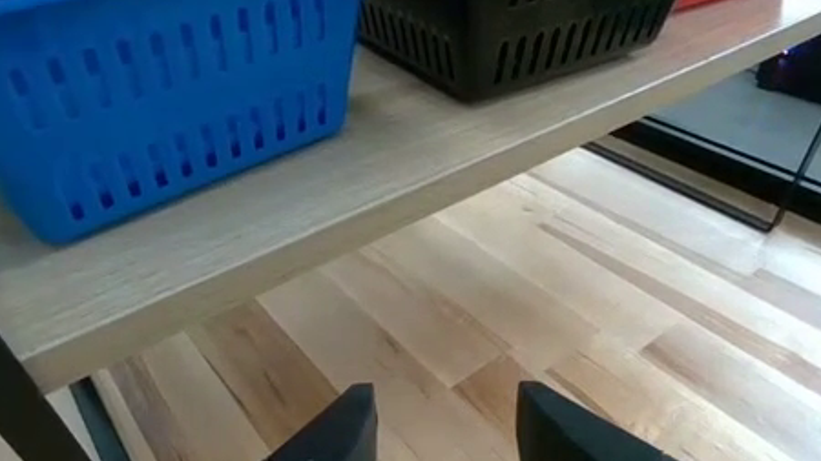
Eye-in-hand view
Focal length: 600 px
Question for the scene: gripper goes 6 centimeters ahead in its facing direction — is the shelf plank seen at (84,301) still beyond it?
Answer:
no
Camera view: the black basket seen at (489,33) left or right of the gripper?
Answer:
right
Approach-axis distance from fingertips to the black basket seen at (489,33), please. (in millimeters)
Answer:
97 millimeters
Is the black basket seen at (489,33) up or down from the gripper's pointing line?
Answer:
up
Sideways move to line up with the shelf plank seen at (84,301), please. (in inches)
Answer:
3.2 inches to the left
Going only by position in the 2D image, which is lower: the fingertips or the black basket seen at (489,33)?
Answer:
the fingertips
